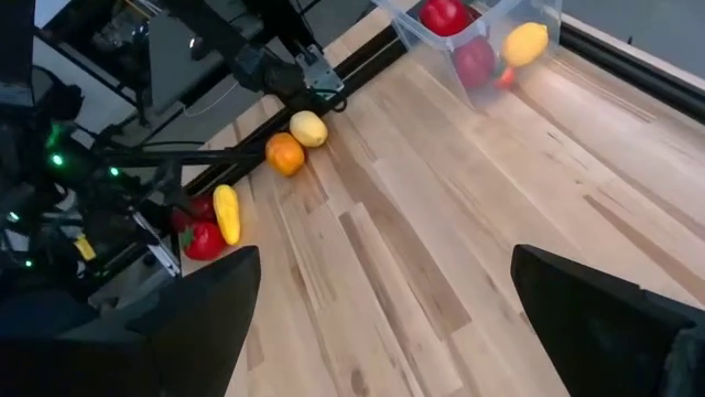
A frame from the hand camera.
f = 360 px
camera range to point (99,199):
475 mm
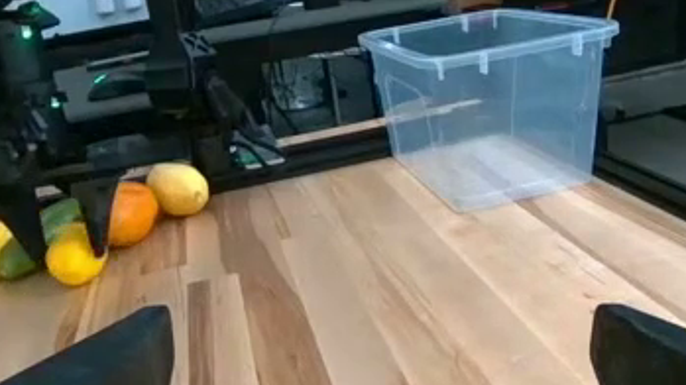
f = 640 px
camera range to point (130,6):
3059 mm
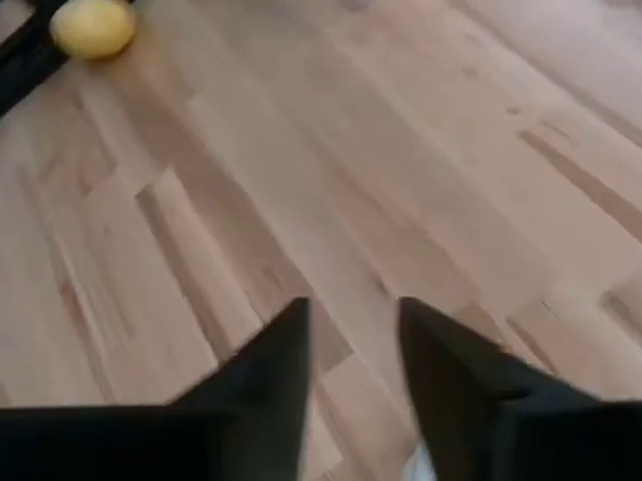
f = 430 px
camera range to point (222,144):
377 mm
